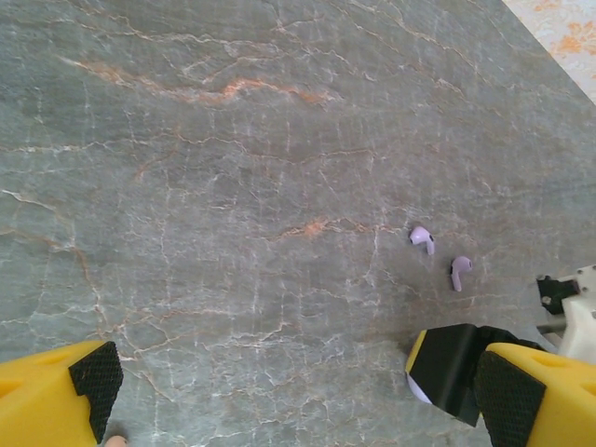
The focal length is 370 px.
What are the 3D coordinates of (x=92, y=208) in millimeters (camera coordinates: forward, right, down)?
(203, -112, -9)

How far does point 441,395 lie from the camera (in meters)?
0.236

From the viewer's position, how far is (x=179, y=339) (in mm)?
222

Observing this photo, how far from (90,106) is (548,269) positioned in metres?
0.489

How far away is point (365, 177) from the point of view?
30.2 cm

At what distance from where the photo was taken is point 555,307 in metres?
0.255

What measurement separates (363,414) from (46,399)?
0.267 metres

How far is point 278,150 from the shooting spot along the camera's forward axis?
0.263m

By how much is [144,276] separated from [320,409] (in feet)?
0.523

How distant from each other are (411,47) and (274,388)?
1.036ft

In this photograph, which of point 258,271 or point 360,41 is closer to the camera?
point 258,271

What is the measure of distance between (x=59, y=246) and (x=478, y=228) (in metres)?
0.359

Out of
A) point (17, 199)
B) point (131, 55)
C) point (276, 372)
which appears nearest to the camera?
point (17, 199)

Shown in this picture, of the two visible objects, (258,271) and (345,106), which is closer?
(258,271)

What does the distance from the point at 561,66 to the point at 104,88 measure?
548 mm

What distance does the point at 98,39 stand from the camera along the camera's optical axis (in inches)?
8.26

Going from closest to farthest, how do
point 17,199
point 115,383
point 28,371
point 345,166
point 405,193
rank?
point 28,371
point 115,383
point 17,199
point 345,166
point 405,193

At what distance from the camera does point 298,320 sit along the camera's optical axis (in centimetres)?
26.3

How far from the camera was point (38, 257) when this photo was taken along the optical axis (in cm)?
19.0

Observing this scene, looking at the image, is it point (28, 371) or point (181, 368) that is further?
point (181, 368)

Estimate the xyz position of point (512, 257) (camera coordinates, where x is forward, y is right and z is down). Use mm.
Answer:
(397, 239, 36)

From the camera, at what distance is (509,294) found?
390mm

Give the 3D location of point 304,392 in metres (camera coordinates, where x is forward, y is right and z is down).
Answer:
(0.262, 0.008, 0.121)
